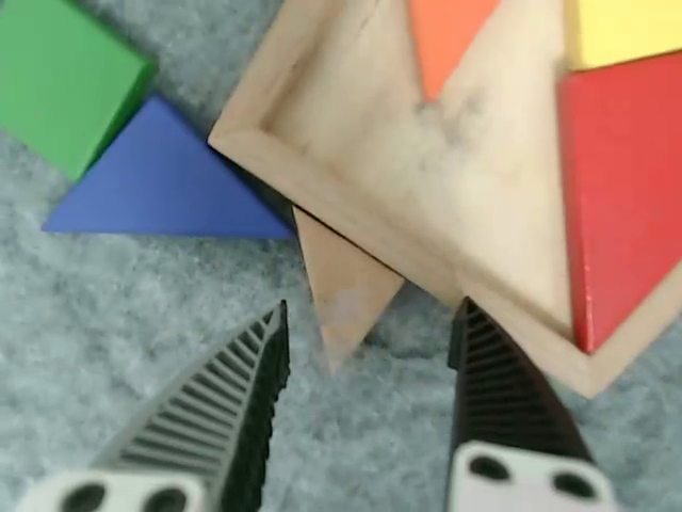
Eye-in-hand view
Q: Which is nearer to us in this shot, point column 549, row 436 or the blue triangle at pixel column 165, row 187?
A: point column 549, row 436
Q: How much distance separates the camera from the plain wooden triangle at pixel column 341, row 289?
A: approx. 128 mm
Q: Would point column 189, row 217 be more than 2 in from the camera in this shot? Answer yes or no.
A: yes
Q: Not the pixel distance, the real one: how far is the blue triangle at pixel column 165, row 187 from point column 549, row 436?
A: approx. 102 mm
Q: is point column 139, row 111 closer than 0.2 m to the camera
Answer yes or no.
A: yes
